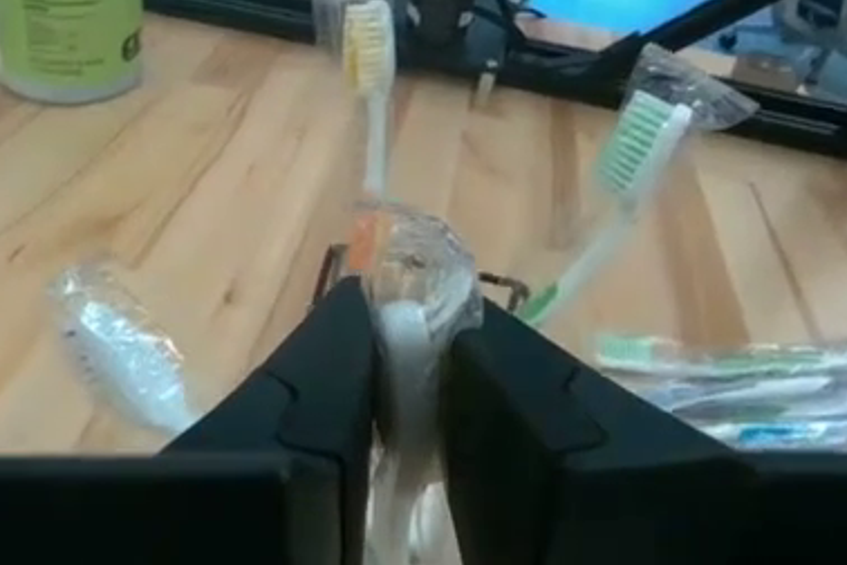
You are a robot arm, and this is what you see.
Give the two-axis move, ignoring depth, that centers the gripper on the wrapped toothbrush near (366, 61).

1mm left; 10mm up.

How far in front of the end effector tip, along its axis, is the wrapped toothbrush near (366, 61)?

139mm.

